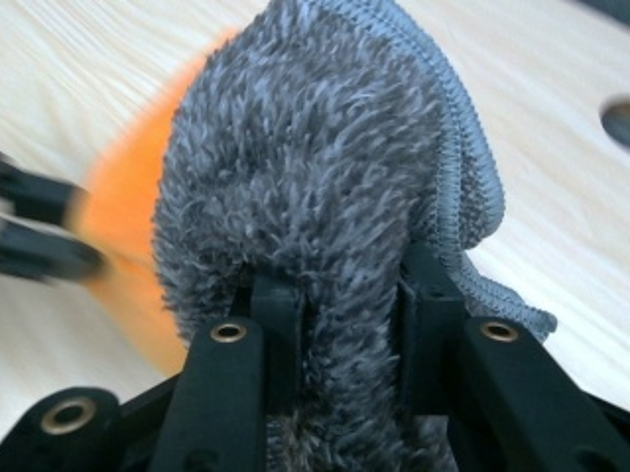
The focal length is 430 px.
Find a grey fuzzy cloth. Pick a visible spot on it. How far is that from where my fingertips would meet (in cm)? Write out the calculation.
Where the fingertips would meet: pixel (335, 268), depth ≈ 11.2 cm
Grey fuzzy cloth: pixel (319, 166), depth ≈ 7.9 cm
Forward = object depth - fingertip depth = 7.9 - 11.2 = -3.3 cm
Right of the fingertips ≈ -0.6 cm
Down from the fingertips ≈ -2.1 cm
Total distance = sqrt(forward^2 + right^2 + down^2) = sqrt((-3.3)^2 + (-0.6)^2 + (-2.1)^2) = 4.0 cm
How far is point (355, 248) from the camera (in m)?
0.079
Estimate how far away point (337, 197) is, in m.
0.079
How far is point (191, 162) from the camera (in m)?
0.084
